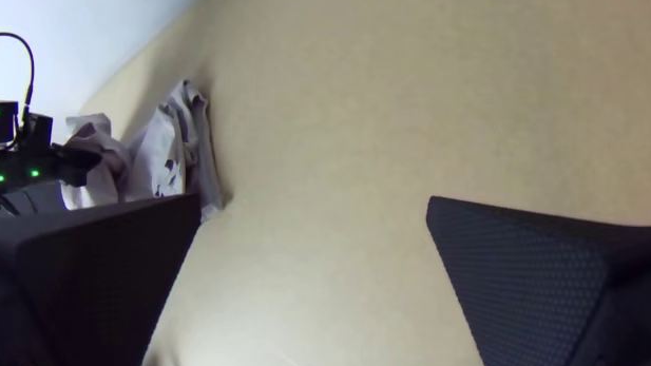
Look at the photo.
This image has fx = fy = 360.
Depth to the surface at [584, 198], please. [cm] 23.3 centimeters.
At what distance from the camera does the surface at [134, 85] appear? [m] 0.614 meters.
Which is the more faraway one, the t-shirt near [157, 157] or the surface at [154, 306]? The t-shirt near [157, 157].
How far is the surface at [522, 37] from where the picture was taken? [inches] 10.0 inches.
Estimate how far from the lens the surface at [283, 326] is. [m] 0.398 meters.
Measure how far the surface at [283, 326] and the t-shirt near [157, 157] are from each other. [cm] 29.9 centimeters.
